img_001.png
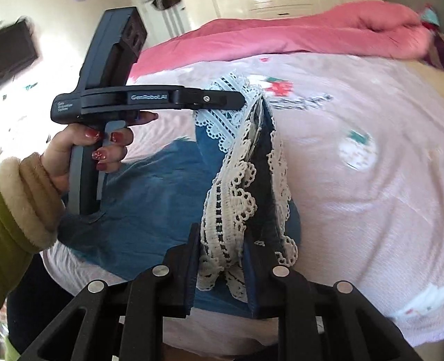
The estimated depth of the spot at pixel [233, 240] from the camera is 106 mm.
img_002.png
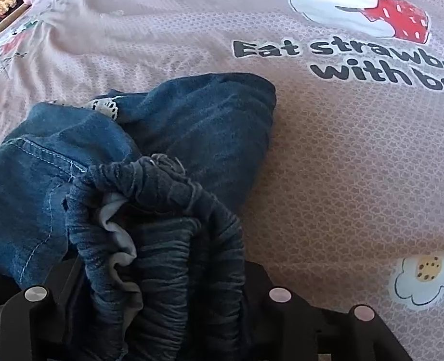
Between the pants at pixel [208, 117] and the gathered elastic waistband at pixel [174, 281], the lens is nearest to the gathered elastic waistband.
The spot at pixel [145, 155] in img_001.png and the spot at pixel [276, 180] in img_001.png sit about 311 mm from each other.
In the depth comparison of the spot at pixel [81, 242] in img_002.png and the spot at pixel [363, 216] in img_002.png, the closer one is the spot at pixel [81, 242] in img_002.png.
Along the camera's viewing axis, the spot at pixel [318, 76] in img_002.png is 180 mm out.
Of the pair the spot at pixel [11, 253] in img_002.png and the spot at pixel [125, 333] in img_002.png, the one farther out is the spot at pixel [11, 253] in img_002.png.
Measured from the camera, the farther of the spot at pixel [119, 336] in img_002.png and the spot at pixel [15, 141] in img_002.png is the spot at pixel [15, 141] in img_002.png.
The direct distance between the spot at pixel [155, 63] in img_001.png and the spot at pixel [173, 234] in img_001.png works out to 893 mm.
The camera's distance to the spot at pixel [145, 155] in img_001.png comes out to 386 mm.
